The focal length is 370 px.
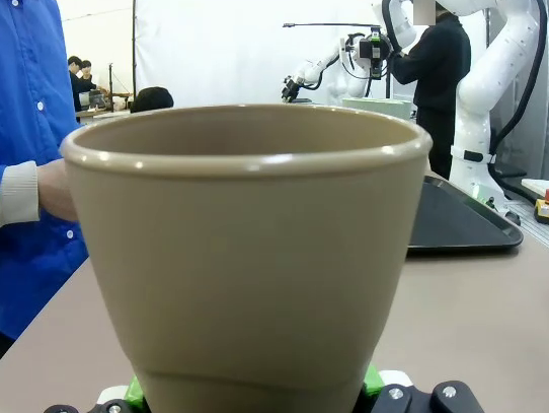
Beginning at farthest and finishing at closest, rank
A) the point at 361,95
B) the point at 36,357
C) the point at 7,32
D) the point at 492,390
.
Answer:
the point at 361,95 > the point at 7,32 > the point at 36,357 > the point at 492,390

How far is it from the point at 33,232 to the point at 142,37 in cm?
264.7

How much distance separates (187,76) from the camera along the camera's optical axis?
277.0 cm

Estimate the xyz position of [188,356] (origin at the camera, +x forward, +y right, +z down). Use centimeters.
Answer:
(6.5, -1.6, 2.9)

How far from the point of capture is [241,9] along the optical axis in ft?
8.713

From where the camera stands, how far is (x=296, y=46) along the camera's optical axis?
2.805 meters

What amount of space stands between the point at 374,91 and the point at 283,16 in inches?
39.50

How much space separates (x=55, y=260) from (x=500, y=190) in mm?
1105

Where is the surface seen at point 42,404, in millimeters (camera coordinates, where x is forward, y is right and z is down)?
(177, -149, 126)

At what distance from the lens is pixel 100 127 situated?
0.084m

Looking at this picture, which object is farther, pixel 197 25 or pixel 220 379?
pixel 197 25

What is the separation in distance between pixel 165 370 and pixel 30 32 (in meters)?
0.620

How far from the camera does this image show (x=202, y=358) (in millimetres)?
65

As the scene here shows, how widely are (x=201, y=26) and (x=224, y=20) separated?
0.191 m

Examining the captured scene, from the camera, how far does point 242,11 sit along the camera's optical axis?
2.664 meters

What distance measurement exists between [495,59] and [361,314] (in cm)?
100.4

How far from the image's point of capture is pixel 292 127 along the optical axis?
112 millimetres

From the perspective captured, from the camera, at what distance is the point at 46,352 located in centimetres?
22.6

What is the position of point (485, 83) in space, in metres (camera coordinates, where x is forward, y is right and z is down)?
(0.799, 0.542, -0.318)

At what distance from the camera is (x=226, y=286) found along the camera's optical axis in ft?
0.185

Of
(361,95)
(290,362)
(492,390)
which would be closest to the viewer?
(290,362)

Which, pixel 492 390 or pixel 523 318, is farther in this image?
pixel 523 318

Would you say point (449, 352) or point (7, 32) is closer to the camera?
point (449, 352)
